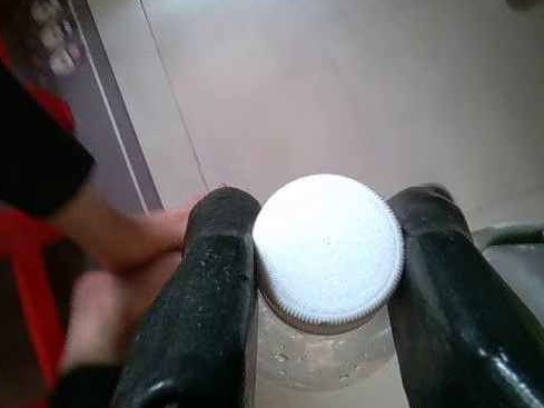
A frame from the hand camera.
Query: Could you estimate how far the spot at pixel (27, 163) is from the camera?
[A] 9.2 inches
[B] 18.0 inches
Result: [B]
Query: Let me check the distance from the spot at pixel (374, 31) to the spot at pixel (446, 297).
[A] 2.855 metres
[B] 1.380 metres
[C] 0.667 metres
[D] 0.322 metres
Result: [C]
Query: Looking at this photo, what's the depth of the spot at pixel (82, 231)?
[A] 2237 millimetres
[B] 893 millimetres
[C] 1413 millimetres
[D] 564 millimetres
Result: [D]
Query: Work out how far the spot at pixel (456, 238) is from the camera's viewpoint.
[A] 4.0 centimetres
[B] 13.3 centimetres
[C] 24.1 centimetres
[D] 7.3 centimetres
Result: [D]
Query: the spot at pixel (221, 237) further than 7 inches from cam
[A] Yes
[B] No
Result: [B]
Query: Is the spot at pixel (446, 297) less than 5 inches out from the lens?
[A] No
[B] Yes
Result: [B]
